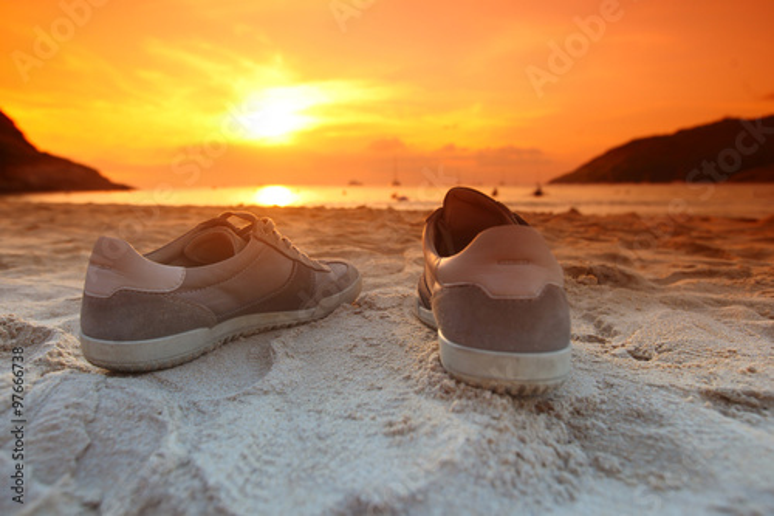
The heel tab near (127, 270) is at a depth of 0.403 meters.
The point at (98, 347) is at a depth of 0.387 meters.
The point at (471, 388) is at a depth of 0.352 meters.
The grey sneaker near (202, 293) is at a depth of 0.437 meters.
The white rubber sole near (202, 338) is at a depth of 0.431 meters.
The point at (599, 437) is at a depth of 0.315 meters.
